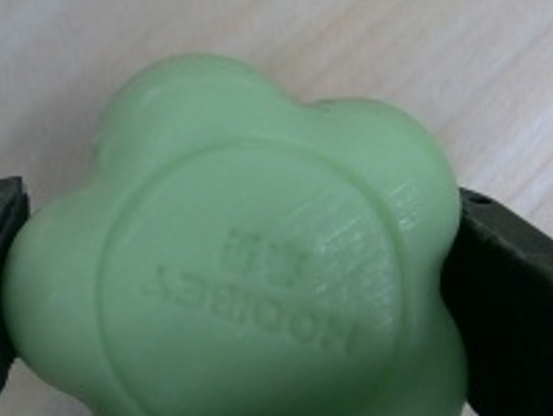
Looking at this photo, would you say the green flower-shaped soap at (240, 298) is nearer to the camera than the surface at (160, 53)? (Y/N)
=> Y
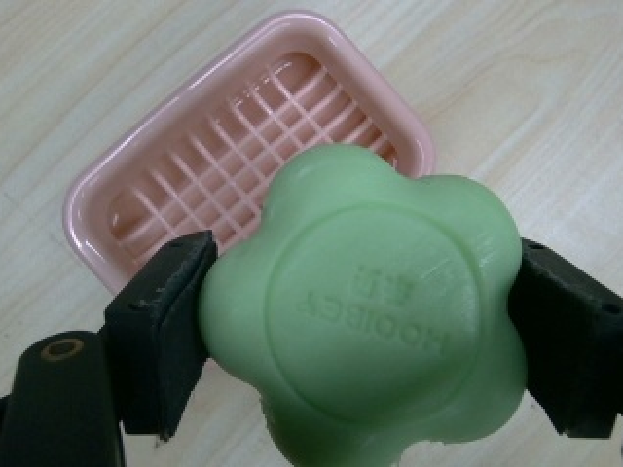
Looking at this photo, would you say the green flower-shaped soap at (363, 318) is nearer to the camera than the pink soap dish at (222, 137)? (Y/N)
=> Y
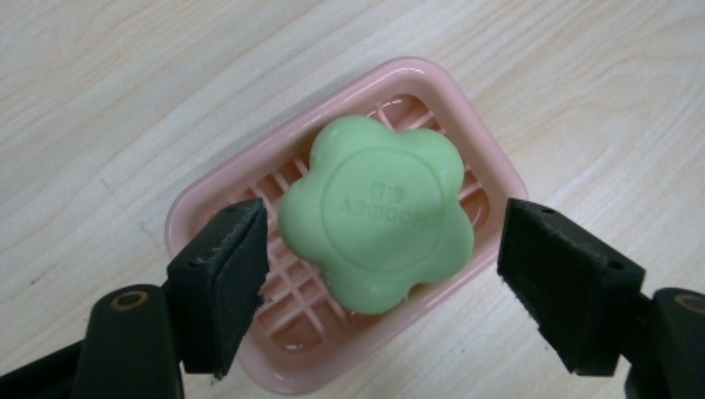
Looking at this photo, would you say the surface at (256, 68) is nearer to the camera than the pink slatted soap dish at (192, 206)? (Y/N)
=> N
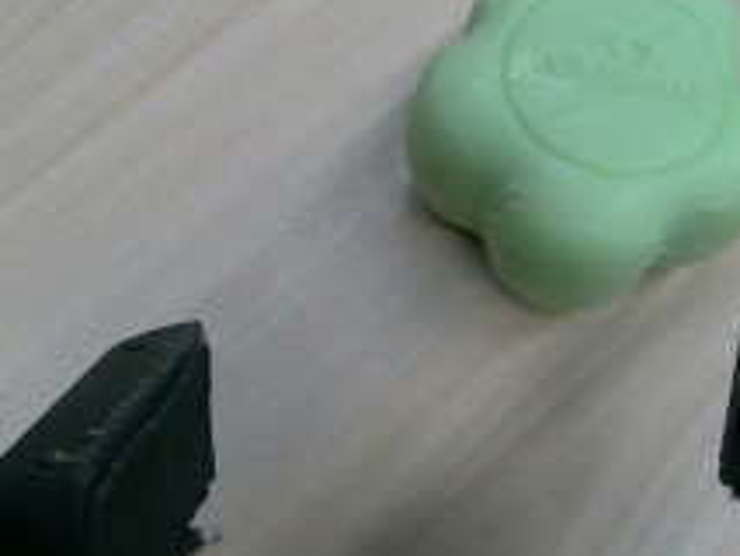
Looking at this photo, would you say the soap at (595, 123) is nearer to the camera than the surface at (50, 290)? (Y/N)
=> Y
